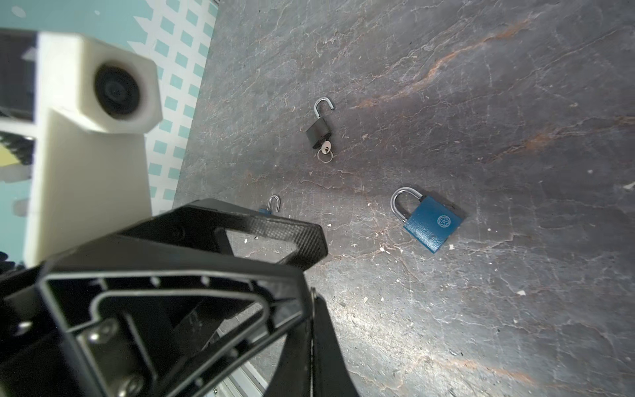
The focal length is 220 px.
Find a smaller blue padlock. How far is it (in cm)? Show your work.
Pixel: (433, 222)
Endpoints: (395, 191), (448, 237)
Apparent span = √((448 - 395)² + (237 - 191)²) = 70 px
True span ≈ 6.5 cm
Depth = focal length × true span / apparent span = 220 × 6.5 / 70 = 20.4 cm
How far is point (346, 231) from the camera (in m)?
0.269
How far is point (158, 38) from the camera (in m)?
0.591
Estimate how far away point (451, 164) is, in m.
0.213
